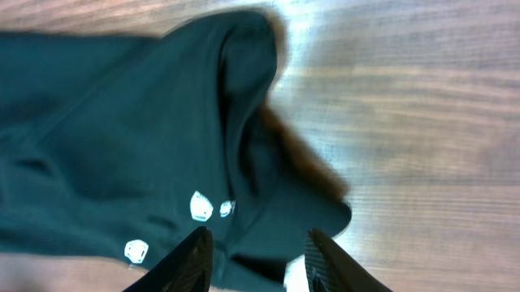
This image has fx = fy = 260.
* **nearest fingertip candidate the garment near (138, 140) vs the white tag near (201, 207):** white tag
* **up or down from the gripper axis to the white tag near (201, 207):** down
